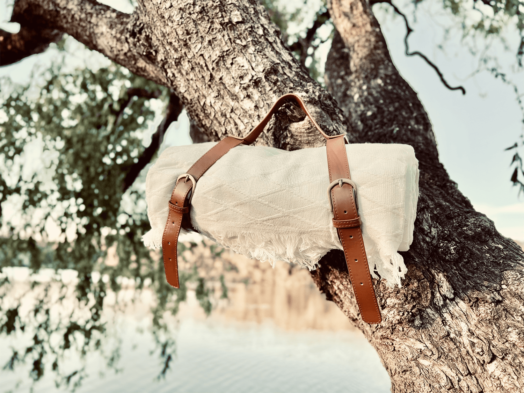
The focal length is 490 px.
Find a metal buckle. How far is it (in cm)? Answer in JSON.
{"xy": [340, 185], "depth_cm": 68.6}
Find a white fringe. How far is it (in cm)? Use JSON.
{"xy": [293, 251], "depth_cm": 73.4}
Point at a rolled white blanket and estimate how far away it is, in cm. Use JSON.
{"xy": [291, 201], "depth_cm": 70.6}
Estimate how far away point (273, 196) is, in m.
0.71
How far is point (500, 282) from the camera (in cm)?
79.3
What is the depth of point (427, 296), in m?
0.79
